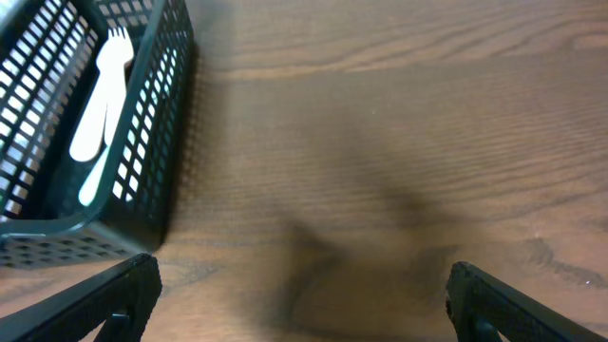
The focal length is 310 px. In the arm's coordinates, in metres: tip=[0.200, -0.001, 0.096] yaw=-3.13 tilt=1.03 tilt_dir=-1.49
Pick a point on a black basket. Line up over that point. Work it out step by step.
Black basket: pixel (58, 232)
Spot straight below the gripper: (320, 327)
Gap right in the image ≈ -0.121 m
Gap up in the image ≈ 0.032 m
Image right, in the arm's axes = (cos(yaw), sin(yaw)) = (cos(-3.13), sin(-3.13)) = (-1.000, -0.012)
Image up, in the arm's axes = (-sin(yaw), cos(yaw)) = (0.012, -1.000)
Move = gap right × image right + gap up × image up = -0.121 × (-1.000, -0.012) + 0.032 × (0.012, -1.000) = (0.121, -0.031) m
Goal = tip + move = (0.200, -0.001) + (0.121, -0.031) = (0.321, -0.032) m
Length of the move = √(0.121² + (-0.031)²) = 0.125 m
Lined up before the move (within 0.02 m)? 0.125 ≥ 0.02, so no
